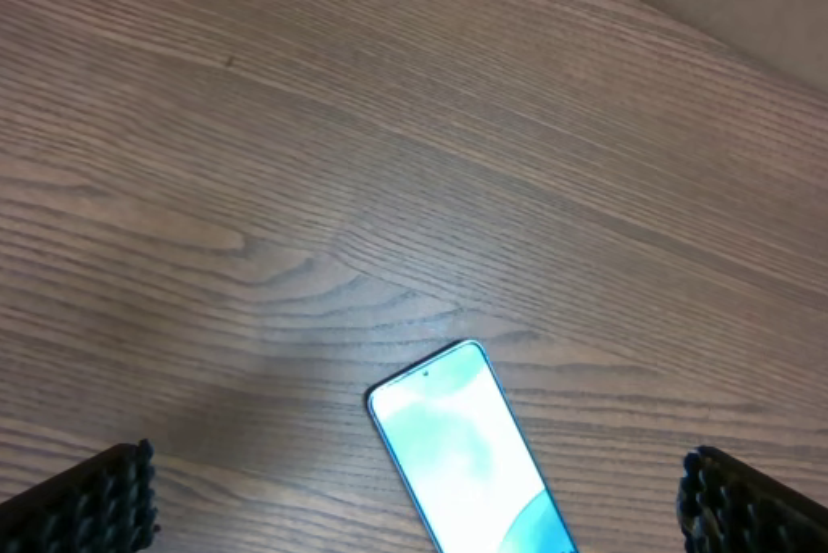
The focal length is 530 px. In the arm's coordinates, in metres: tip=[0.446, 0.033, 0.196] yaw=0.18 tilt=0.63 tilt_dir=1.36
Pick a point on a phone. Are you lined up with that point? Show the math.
Phone: pixel (440, 411)
Going straight down, the gripper lands at: (301, 393)
Offset right in the image: about 0.078 m
Offset up in the image: about -0.010 m
Image right, in the arm's axes = (cos(yaw), sin(yaw)) = (cos(0.18), sin(0.18)) = (0.984, 0.179)
Image up, in the arm's axes = (-sin(yaw), cos(yaw)) = (-0.179, 0.984)
Move = offset right * image right + offset up * image up = 0.078 * (0.984, 0.179) + (-0.010) * (-0.179, 0.984) = (0.079, 0.004) m
Target = tip + move = (0.446, 0.033) + (0.079, 0.004) = (0.525, 0.037) m
Distance to move = sqrt(0.079^2 + 0.004^2) = 0.079 m
Lined up (within 0.02 m)? 0.079 >= 0.02, so no
